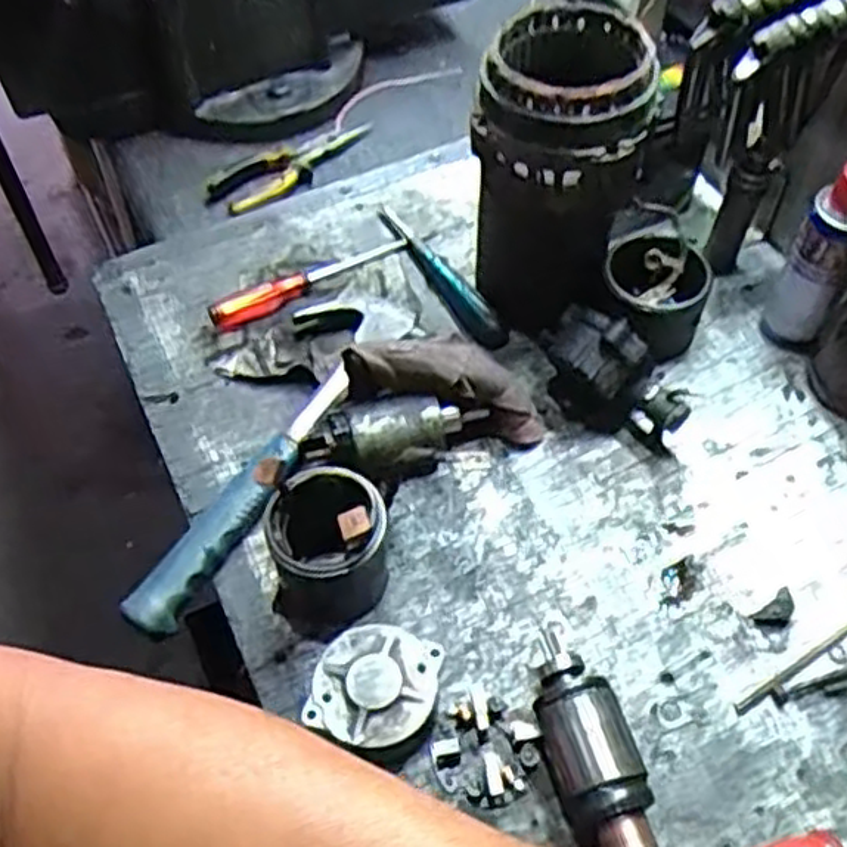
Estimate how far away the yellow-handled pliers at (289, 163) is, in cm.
94.3
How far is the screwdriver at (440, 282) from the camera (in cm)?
82.0
